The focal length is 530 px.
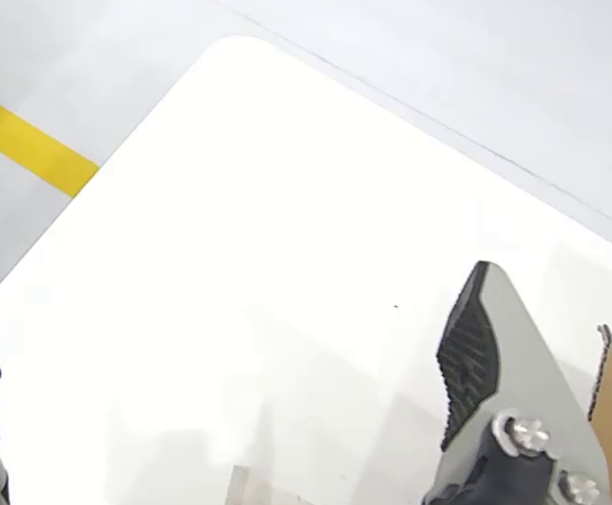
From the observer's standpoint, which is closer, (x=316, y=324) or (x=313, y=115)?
(x=316, y=324)

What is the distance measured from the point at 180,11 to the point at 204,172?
1.016 m

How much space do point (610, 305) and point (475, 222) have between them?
0.145 meters

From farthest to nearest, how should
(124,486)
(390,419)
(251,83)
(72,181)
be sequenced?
(72,181)
(251,83)
(390,419)
(124,486)

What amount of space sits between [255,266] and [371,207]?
131mm

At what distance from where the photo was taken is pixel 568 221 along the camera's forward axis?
23.04 inches

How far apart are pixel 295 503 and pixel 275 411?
0.217 ft

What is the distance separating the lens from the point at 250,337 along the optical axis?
1.448ft

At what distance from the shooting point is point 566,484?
0.090 meters

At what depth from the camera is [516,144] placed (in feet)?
4.770

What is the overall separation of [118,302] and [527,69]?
148.0 cm

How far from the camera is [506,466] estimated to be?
0.086 metres

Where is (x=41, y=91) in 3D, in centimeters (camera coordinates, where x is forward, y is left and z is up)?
(110.8, 60.1, 37.5)

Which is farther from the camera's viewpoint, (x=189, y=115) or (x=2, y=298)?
(x=189, y=115)

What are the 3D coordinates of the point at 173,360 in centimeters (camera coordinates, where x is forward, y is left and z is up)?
(41.3, 10.3, -8.7)

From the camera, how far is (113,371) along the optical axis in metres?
0.394

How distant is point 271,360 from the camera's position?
0.440 metres

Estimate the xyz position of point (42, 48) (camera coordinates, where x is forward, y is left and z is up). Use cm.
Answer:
(115.1, 62.5, 49.7)

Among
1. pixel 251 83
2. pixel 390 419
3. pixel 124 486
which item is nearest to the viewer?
pixel 124 486

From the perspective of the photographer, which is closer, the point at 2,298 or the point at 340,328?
the point at 2,298

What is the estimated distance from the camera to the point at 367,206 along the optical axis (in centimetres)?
52.4

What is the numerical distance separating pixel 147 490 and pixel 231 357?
11.8 cm

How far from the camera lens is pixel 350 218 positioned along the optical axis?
51.3 centimetres
